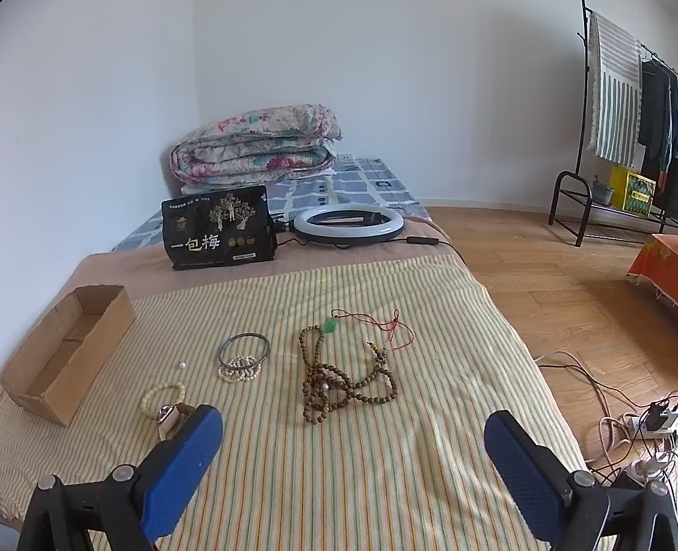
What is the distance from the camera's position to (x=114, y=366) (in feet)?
1.239

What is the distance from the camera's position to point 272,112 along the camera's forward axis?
3.924ft

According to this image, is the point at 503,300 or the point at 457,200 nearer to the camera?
the point at 503,300

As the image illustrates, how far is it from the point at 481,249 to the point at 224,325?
4.200 feet

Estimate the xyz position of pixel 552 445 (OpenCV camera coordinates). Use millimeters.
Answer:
(230, 175, 244)

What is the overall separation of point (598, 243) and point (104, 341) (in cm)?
229.8

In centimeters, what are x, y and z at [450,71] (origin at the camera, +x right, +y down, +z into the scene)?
(61.8, -120.5, 146.9)

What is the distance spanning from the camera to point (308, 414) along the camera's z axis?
31.3cm

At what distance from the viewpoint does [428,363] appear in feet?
1.205

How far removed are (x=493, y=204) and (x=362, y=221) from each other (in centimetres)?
154.1

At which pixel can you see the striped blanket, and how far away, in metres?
(348, 473), 0.249 metres

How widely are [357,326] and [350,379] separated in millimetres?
95

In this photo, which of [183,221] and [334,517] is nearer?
[334,517]

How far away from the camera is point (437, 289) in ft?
1.618

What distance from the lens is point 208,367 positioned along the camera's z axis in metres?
0.376

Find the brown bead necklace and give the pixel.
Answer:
(343, 380)

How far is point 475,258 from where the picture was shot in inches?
51.77

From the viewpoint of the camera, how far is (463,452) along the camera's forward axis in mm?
256
